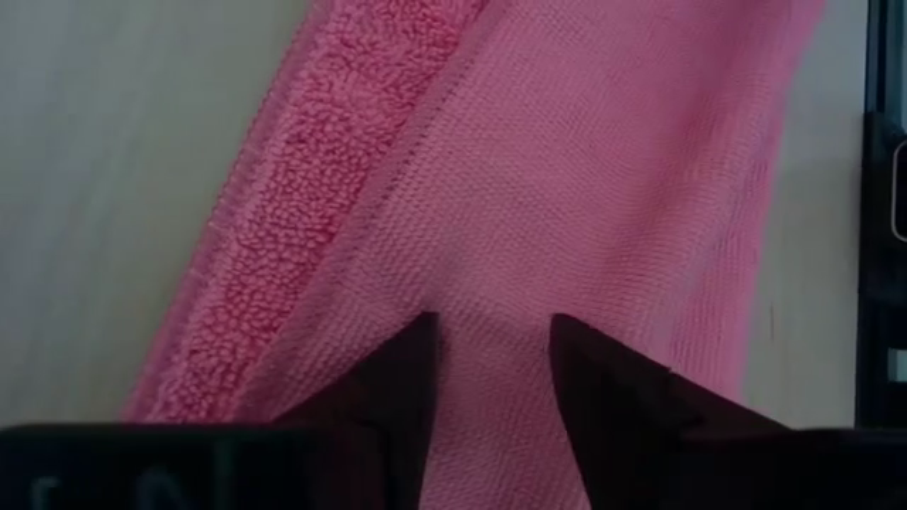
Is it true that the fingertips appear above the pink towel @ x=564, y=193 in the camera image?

No.

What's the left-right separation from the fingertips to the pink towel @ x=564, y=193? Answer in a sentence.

To be in line with the pink towel @ x=564, y=193, the fingertips should slide 17 mm right.

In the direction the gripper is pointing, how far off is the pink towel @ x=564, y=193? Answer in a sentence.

The axial distance from the jaws to the pink towel @ x=564, y=193 is 19 mm.

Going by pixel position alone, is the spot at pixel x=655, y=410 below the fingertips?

Yes.

